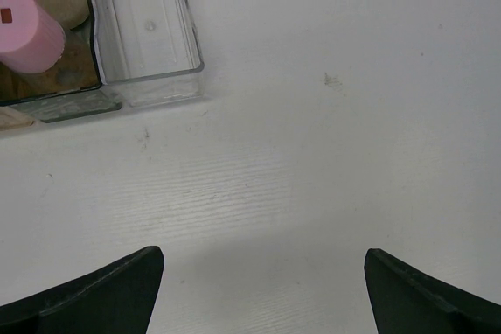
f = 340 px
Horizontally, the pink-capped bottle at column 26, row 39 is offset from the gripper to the left.
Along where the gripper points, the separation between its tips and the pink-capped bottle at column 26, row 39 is 5.7 inches.
